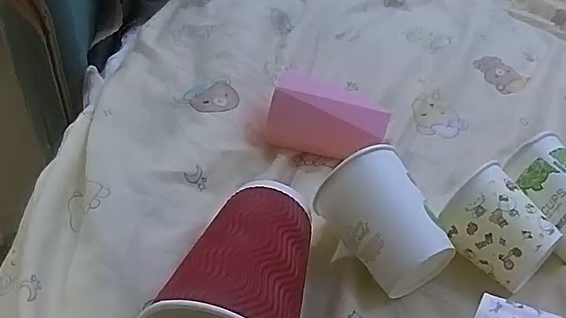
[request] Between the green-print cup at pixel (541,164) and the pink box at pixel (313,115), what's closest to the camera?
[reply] green-print cup
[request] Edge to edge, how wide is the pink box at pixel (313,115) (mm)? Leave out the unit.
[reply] 59
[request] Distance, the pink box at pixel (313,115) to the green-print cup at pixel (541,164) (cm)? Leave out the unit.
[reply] 18.4
